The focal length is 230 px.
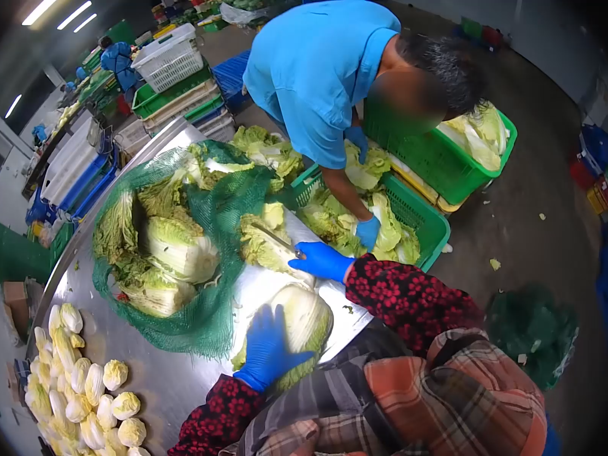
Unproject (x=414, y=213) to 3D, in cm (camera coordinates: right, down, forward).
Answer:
(47.9, -6.2, 92.7)

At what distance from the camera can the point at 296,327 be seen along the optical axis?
40.8 cm

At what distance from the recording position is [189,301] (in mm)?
523

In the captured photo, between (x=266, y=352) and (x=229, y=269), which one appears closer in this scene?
(x=266, y=352)

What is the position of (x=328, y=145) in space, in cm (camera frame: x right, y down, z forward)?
(6.3, -20.9, 56.2)

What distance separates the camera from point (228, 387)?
0.29 m

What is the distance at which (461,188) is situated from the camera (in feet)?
2.36

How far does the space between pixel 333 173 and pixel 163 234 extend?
50.9cm

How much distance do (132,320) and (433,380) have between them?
57.9 centimetres

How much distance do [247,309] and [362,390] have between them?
41.8 cm

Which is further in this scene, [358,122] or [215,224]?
[358,122]

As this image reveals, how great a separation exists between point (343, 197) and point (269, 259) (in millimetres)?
361

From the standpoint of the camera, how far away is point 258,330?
15.99 inches

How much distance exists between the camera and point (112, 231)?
0.43m

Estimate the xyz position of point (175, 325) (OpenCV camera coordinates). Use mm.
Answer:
(-294, 223, 444)

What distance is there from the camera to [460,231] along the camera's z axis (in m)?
1.32

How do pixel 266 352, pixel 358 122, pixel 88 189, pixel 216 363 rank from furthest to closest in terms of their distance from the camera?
pixel 88 189
pixel 358 122
pixel 216 363
pixel 266 352

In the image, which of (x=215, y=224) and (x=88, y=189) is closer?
(x=215, y=224)

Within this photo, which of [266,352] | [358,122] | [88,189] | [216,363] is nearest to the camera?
[266,352]

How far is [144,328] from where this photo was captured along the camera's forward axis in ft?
1.33

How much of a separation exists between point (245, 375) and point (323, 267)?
241 millimetres

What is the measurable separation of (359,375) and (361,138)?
803mm

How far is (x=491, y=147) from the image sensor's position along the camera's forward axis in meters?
0.57
